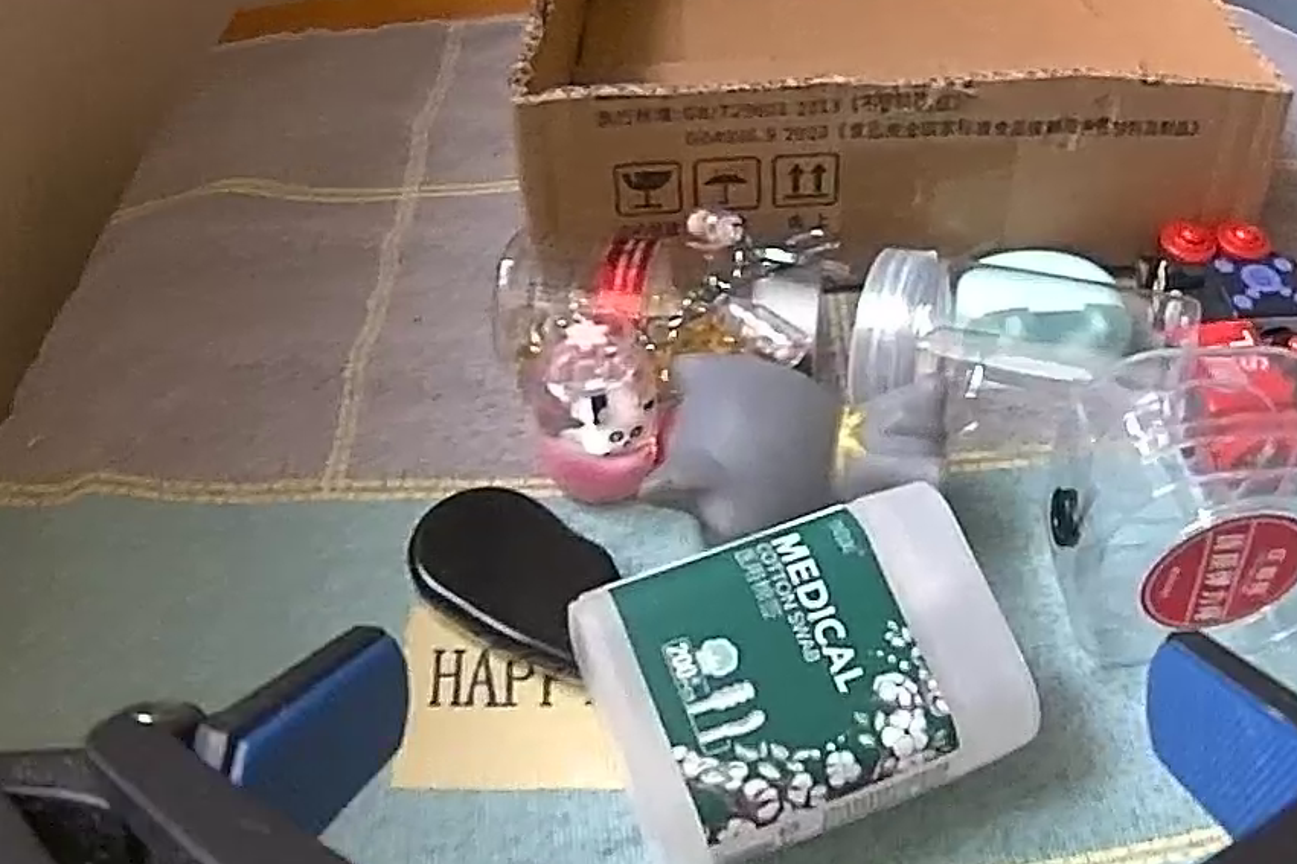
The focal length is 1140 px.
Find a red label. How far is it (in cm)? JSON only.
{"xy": [1221, 537], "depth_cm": 23.9}
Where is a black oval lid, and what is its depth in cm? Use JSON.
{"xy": [505, 575], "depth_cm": 27.4}
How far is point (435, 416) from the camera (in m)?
0.331
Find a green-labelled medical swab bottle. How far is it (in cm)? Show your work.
Position in the image: (810, 689)
Opposite edges: (753, 535), (856, 819)
Span in the image = √((856 - 753)² + (819 - 535)²) = 302 px
Real span ≈ 6.2 cm
Distance from the camera = focal length × real span / span in the image = 1140 × 6.2 / 302 = 23.4 cm
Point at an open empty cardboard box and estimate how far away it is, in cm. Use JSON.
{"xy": [886, 110], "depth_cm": 33.2}
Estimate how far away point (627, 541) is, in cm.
29.9
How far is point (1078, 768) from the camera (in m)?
0.251
